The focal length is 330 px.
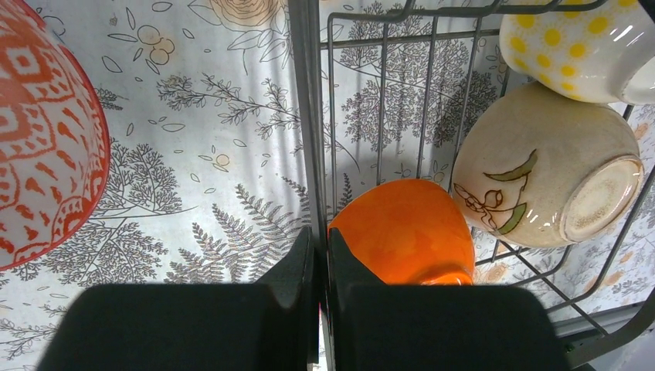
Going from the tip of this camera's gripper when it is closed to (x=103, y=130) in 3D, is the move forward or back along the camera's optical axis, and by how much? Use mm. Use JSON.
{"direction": "back", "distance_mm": 32}

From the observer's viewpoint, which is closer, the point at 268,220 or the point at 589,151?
the point at 589,151

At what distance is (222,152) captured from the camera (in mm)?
194

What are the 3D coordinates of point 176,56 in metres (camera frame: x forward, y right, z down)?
(0.163, -0.076, -0.066)

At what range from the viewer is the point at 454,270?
0.609ft

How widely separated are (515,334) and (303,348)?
3.5cm

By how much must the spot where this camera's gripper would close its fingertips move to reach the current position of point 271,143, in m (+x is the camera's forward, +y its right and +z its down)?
(0.052, -0.033, -0.046)

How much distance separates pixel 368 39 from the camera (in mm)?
192

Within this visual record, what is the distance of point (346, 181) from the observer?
234 mm

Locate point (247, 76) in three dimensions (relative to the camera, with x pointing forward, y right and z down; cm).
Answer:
(17.9, -4.4, -6.1)

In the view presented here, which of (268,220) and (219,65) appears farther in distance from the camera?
(268,220)

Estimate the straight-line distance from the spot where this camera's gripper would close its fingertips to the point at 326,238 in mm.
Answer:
24

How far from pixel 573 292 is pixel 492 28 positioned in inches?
16.22

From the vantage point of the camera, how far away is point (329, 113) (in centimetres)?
20.6

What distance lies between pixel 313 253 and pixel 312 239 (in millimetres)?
14

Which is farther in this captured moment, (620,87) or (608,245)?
(608,245)

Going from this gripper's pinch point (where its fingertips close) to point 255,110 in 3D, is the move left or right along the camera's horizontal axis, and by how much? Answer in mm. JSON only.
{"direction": "left", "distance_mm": 40}

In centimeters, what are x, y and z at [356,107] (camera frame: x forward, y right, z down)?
(20.9, 1.7, -5.2)

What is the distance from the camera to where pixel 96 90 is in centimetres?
15.9

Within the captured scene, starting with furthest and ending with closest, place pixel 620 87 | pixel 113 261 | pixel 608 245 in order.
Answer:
pixel 608 245, pixel 113 261, pixel 620 87

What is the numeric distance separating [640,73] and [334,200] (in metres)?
0.17

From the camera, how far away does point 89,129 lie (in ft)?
0.40

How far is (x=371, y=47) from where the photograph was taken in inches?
7.68

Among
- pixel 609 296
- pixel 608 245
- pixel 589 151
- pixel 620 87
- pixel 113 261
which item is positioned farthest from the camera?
pixel 609 296

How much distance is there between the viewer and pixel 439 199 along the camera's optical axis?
205 millimetres

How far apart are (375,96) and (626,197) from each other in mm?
166

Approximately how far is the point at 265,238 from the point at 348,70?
4.89 inches
